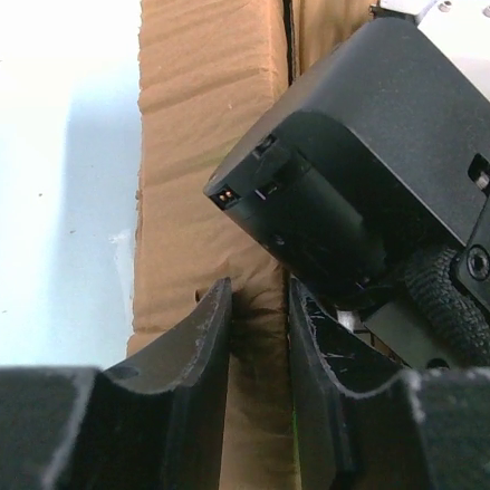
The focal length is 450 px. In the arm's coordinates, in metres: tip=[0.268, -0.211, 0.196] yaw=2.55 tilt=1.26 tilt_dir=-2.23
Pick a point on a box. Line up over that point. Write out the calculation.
Box: pixel (231, 32)
Going straight down, the gripper lands at: (257, 277)
Error right in the image ≈ -0.011 m
Error up in the image ≈ 0.097 m
Image right, in the arm's axes = (cos(yaw), sin(yaw)) = (cos(2.55), sin(2.55)) = (-0.830, 0.558)
Image up, in the arm's axes = (-sin(yaw), cos(yaw)) = (-0.558, -0.830)
Move = error right · image right + error up · image up = -0.011 · (-0.830, 0.558) + 0.097 · (-0.558, -0.830) = (-0.045, -0.087) m
New position = tip + move = (0.268, -0.211) + (-0.045, -0.087) = (0.223, -0.298) m
Distance to move = √((-0.045)² + (-0.087)²) = 0.098 m
Lined up already (within 0.02 m)? 0.098 ≥ 0.02, so no
